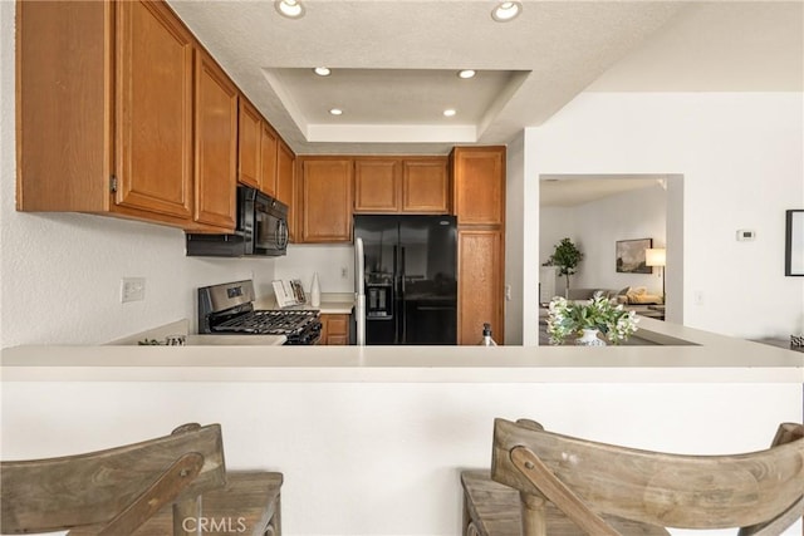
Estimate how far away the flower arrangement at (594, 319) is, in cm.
158.0
